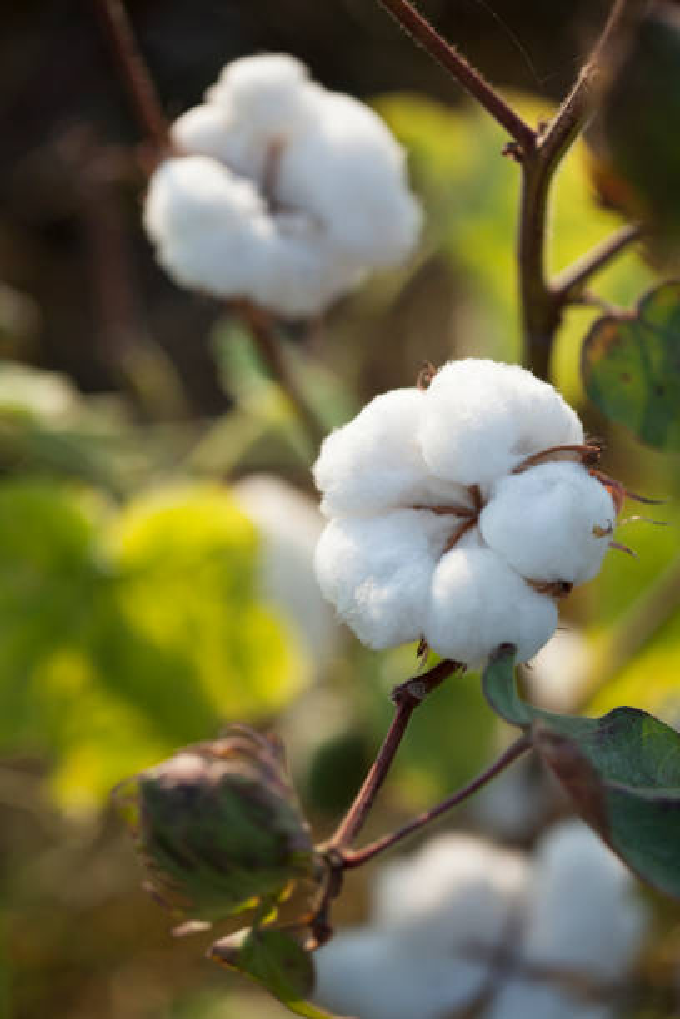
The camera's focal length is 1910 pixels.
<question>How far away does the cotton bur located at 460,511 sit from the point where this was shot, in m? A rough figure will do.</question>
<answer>0.42 metres</answer>
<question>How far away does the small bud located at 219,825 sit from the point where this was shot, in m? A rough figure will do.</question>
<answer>0.41 metres</answer>
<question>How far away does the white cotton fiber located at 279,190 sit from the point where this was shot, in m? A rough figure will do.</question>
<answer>0.58 metres</answer>
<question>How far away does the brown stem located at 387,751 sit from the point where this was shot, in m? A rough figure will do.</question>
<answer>0.41 metres</answer>
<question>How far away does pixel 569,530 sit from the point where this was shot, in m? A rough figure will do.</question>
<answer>0.39 metres</answer>
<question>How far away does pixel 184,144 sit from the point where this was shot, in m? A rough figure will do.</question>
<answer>0.57 metres</answer>
